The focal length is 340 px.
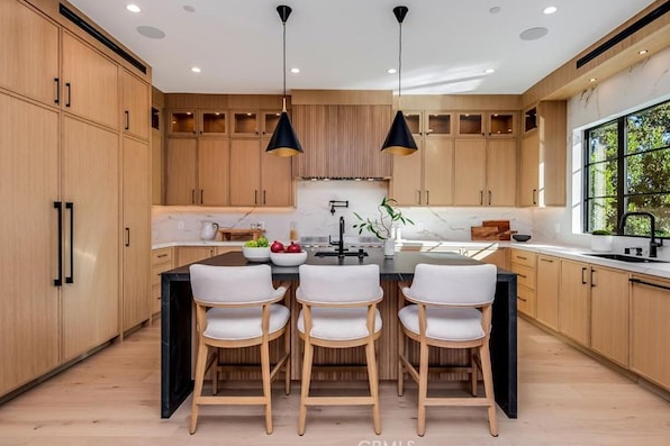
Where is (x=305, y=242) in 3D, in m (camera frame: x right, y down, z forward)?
(-0.42, 0.27, 4.86)

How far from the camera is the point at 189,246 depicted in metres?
4.51

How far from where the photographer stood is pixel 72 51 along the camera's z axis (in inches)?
107

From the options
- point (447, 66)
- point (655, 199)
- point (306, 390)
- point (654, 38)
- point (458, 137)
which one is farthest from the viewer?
point (458, 137)

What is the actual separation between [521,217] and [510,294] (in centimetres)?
337

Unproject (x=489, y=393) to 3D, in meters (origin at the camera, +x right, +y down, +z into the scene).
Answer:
(0.88, 0.97, 1.95)

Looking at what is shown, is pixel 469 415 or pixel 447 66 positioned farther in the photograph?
pixel 447 66

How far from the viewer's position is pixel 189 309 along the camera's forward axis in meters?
2.45

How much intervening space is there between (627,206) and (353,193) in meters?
3.14

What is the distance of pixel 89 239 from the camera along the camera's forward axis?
2933mm

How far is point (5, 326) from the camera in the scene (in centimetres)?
220

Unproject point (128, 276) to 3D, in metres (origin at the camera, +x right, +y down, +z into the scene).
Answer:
(-2.04, 0.53, 3.44)

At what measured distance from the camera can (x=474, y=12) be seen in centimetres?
271

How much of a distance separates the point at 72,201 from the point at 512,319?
130 inches

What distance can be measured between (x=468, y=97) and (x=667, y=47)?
213 centimetres

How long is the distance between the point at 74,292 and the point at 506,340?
3216 millimetres

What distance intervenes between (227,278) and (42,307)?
1636 mm

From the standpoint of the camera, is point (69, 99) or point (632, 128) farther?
point (632, 128)

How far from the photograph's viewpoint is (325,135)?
4.60 meters

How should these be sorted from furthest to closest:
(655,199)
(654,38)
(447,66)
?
1. (447,66)
2. (655,199)
3. (654,38)

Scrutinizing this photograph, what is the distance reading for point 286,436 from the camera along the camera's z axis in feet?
6.50

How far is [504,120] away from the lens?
15.8 ft

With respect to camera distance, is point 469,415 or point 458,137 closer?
point 469,415
